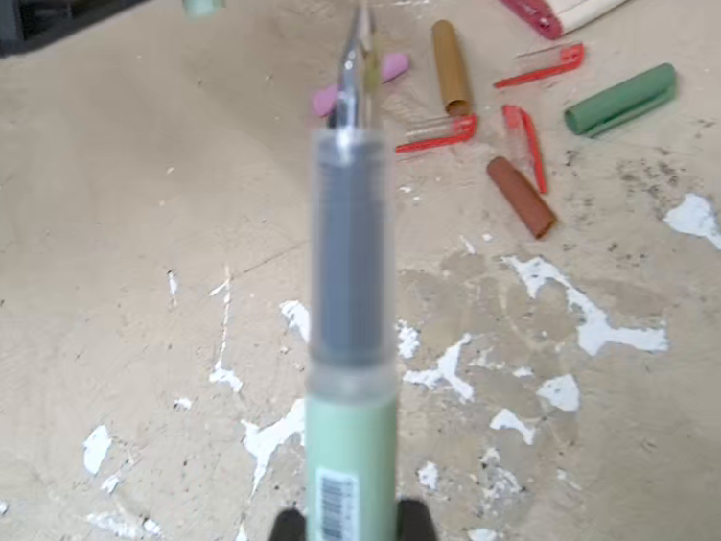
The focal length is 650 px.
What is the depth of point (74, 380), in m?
0.291
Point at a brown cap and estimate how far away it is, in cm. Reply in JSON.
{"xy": [536, 214], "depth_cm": 28.7}
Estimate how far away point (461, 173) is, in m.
0.318
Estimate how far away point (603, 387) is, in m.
0.250
